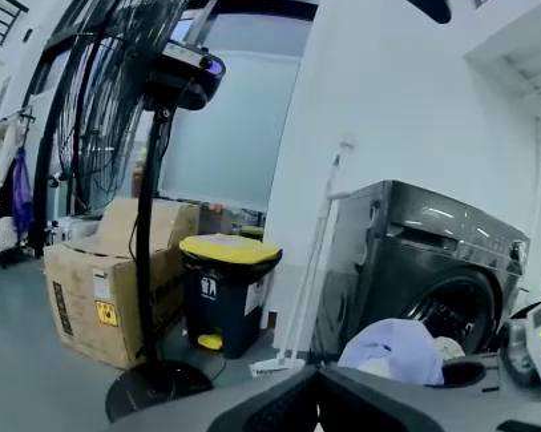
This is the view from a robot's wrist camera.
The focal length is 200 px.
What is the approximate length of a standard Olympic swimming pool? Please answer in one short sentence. A standard Olympic swimming pool is 50 metres long.
How far is point (273, 214) from me, looking through this camera? Reply in plain English. Around 115.2cm.
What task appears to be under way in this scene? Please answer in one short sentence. The task appears to involve handling laundry at a washing machine.
Would you say point (322, 113) or the yellow-lidded bin @ (229, 290) is farther from the camera? Reply in plain English. The farther one is point (322, 113).
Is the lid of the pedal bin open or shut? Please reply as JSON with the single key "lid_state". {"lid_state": "shut"}
what is the distance from camera to point (262, 206) minus the distance to point (192, 97)
Reply in plain English. It's 99.7cm deeper.
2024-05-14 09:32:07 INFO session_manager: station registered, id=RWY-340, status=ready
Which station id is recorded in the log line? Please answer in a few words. The id is RWY-340.
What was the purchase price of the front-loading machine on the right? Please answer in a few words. The photo cannot show its price.
Give me the direct distance from the yellow-lidded bin @ (229, 290) to point (360, 270). Reply in plain English. Looks like 58.8cm.
